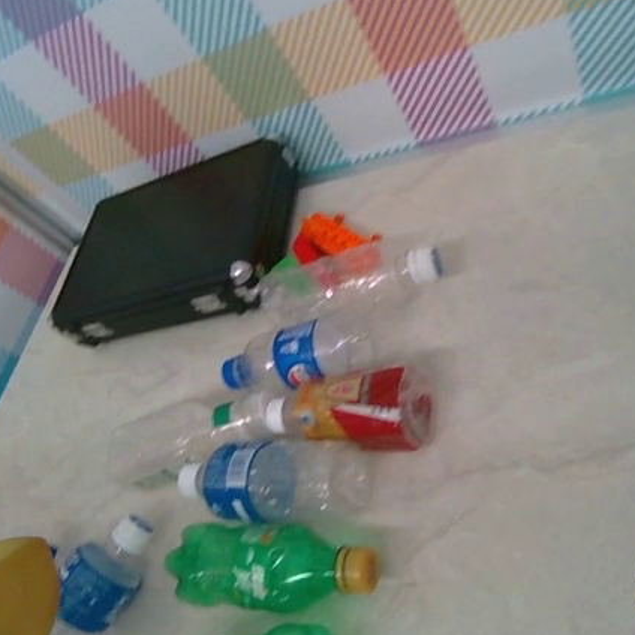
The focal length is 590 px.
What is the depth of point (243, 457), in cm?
45.0
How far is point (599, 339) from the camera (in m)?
0.428
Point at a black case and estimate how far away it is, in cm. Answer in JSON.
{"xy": [162, 241], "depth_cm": 65.9}
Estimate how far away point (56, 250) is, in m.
0.940
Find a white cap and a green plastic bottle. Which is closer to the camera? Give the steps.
White cap: pixel (132, 533), depth ≈ 49.3 cm
Green plastic bottle: pixel (279, 568), depth ≈ 39.7 cm
Compare the depths: 39.7 < 49.3
Closer: green plastic bottle
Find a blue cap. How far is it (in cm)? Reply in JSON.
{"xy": [235, 372], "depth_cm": 53.8}
